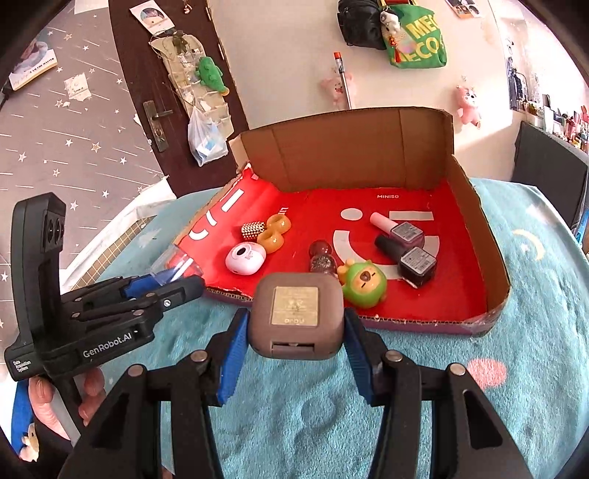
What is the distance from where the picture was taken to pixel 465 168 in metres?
1.056

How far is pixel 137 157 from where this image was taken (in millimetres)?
638

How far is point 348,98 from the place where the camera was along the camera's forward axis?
0.966 m

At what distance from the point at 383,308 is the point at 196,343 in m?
0.202

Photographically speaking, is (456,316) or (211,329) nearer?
(456,316)

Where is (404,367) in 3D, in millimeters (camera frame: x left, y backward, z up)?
(-39, -67, -40)

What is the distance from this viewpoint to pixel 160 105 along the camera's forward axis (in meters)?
0.719

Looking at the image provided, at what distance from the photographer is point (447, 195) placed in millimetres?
267

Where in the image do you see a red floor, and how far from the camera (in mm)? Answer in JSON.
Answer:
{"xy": [456, 295], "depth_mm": 176}

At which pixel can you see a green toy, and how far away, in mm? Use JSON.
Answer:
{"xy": [364, 283], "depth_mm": 187}

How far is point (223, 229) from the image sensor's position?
0.338 meters

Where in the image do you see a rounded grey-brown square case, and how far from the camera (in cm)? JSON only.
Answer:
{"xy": [296, 317], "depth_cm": 10.6}

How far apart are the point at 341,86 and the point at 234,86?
721 mm

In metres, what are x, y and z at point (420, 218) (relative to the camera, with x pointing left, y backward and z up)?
(-0.174, -0.277, 0.053)

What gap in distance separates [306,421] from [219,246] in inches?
10.08

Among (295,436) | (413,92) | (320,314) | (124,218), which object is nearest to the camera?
(320,314)

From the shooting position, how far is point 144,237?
1.615ft

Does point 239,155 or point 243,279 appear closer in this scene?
point 243,279

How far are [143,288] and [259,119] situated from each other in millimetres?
1494

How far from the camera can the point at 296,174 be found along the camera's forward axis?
1.289 ft

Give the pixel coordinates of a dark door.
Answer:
(138, 61)
